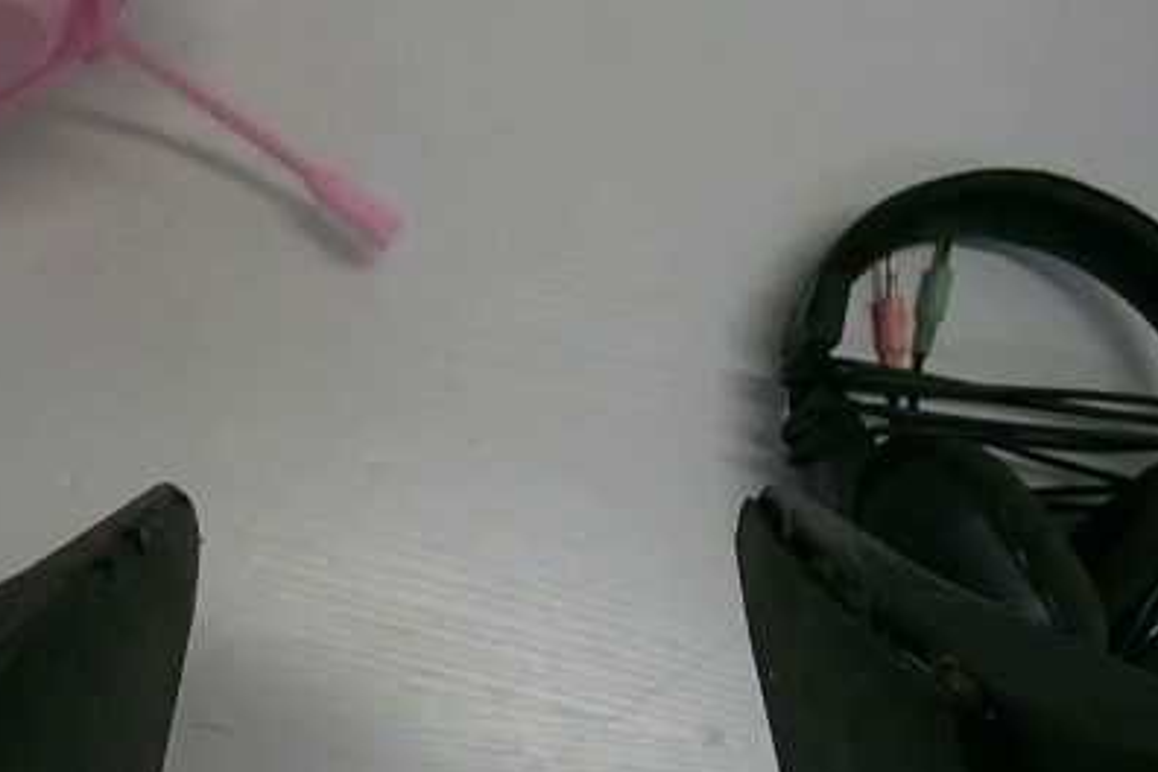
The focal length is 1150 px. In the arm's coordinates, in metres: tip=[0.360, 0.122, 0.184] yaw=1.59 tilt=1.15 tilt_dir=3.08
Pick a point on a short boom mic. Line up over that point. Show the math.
Short boom mic: at (264, 147)
Going straight down, the gripper lands at: (352, 614)
Gap right in the image ≈ -0.033 m
Gap up in the image ≈ 0.147 m
Image right, in the arm's axes = (cos(yaw), sin(yaw)) = (cos(1.59), sin(1.59)) = (-0.019, 1.000)
Image up, in the arm's axes = (-sin(yaw), cos(yaw)) = (-1.000, -0.019)
Move = gap right × image right + gap up × image up = -0.033 × (-0.019, 1.000) + 0.147 × (-1.000, -0.019) = (-0.146, -0.036) m
New position = tip + move = (0.360, 0.122) + (-0.146, -0.036) = (0.214, 0.086) m
Distance to move = √((-0.146)² + (-0.036)²) = 0.150 m
Lined up before moving (within 0.02 m)? 0.150 ≥ 0.02, so no
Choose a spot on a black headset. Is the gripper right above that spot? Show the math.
Black headset: at (1054, 472)
Going straight down, the gripper lands at: (352, 614)
Gap right in the image ≈ 0.221 m
Gap up in the image ≈ 0.043 m
Image right, in the arm's axes = (cos(yaw), sin(yaw)) = (cos(1.59), sin(1.59)) = (-0.019, 1.000)
Image up, in the arm's axes = (-sin(yaw), cos(yaw)) = (-1.000, -0.019)
Move = gap right × image right + gap up × image up = 0.221 × (-0.019, 1.000) + 0.043 × (-1.000, -0.019) = (-0.047, 0.220) m
New position = tip + move = (0.360, 0.122) + (-0.047, 0.220) = (0.313, 0.342) m
Distance to move = √((-0.047)² + 0.220²) = 0.225 m
Lined up (within 0.02 m)? 0.225 ≥ 0.02, so no
